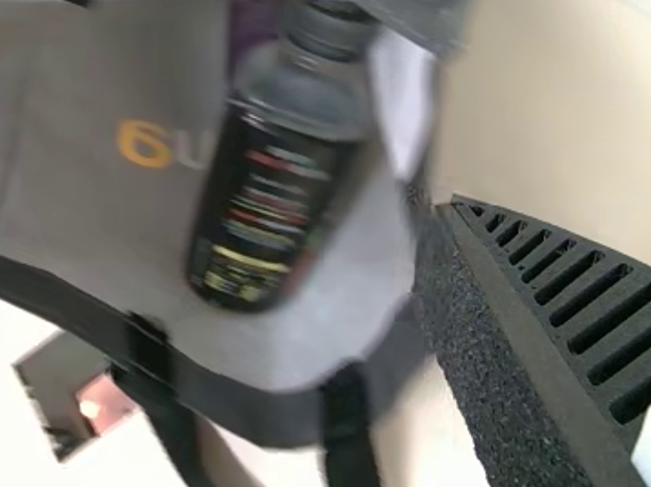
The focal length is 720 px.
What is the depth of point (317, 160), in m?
0.309
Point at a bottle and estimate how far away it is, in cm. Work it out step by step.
Pixel: (299, 120)
Edges: (220, 136), (350, 172)
Span in pixels = √((350 - 220)² + (172 - 136)²) = 135 px
Real span ≈ 6.0 cm
Depth = focal length × real span / span in pixels = 720 × 6.0 / 135 = 32.0 cm
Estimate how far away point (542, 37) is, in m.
0.448
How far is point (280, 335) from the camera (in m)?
0.362
